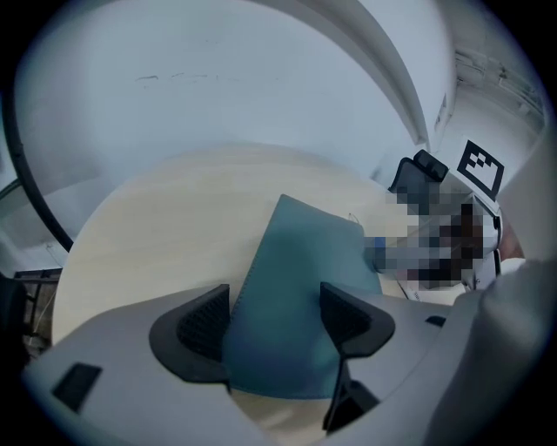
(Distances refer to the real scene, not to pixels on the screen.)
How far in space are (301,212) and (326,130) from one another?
28.18 inches

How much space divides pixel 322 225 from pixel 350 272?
0.060 meters

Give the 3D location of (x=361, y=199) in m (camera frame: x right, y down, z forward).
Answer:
(0.250, -0.068, 0.353)

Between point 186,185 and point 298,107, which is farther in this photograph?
point 298,107

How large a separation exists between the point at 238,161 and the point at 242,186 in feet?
0.439

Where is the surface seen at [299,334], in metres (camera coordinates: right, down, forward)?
(0.017, 0.087, 0.084)

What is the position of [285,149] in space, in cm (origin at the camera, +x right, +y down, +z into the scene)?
(3.1, -33.0, 54.5)

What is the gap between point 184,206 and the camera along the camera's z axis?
0.170m

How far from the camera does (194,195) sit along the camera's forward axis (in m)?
0.192

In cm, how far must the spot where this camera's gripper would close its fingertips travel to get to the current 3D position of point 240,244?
7.4

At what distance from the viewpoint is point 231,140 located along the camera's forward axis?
1.562 feet

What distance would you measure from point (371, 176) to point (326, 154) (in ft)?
2.478

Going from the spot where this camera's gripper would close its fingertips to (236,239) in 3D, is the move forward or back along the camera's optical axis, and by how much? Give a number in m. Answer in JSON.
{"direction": "forward", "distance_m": 0.045}

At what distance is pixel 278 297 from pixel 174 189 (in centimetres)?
23.6

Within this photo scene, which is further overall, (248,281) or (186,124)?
(186,124)

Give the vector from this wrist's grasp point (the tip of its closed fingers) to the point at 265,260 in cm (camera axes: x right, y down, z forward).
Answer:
(-2.0, -1.9, 0.5)

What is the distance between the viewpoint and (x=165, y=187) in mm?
188

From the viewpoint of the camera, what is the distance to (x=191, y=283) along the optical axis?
0.106m

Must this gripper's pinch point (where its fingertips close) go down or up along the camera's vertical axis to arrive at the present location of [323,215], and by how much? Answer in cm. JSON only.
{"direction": "up", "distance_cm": 6.2}

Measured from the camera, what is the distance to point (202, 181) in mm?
224

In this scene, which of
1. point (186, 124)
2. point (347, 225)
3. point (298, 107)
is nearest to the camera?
point (347, 225)

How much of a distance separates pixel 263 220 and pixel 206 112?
1.622 ft

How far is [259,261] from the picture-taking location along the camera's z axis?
0.114m

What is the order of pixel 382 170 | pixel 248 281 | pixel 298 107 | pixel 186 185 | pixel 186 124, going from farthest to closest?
pixel 382 170, pixel 298 107, pixel 186 124, pixel 186 185, pixel 248 281

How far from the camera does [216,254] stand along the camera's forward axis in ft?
0.444

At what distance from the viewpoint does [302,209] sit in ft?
0.518

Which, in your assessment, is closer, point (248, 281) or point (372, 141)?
point (248, 281)
